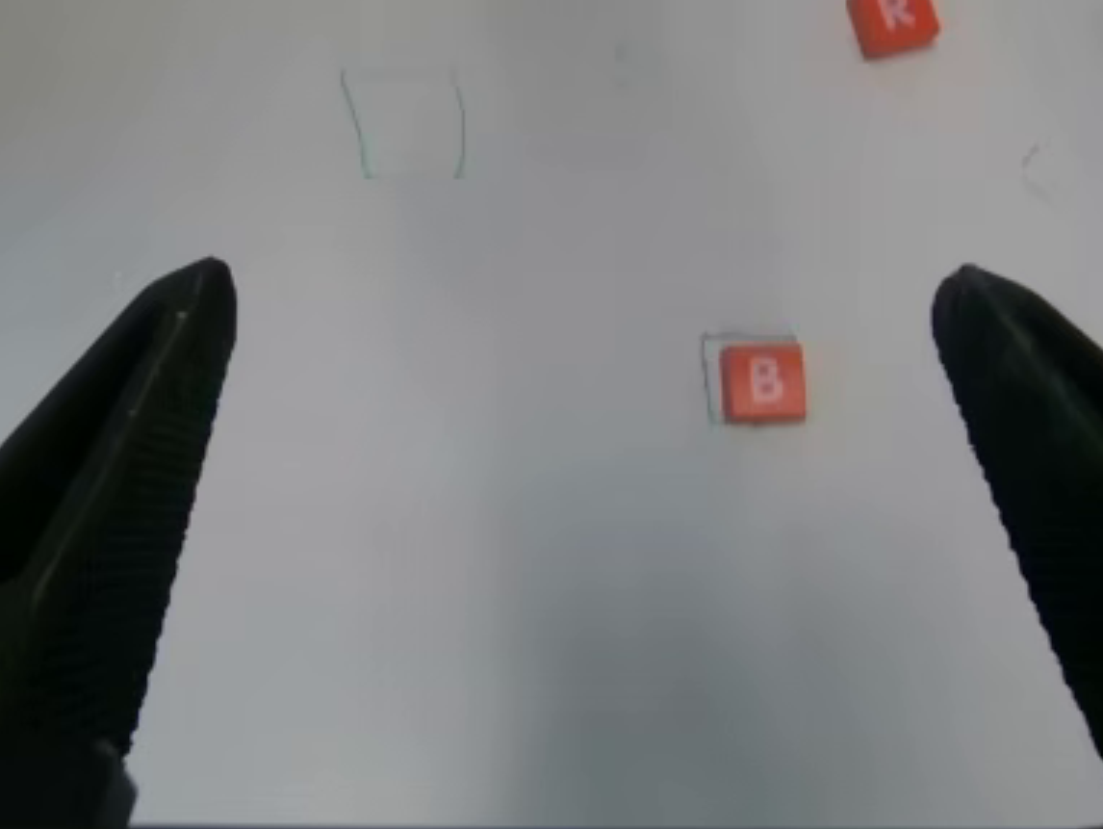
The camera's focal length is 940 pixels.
Operator: Would you say the square seen at 763,368 is wider than 7 cm? True or false?
Robot: False
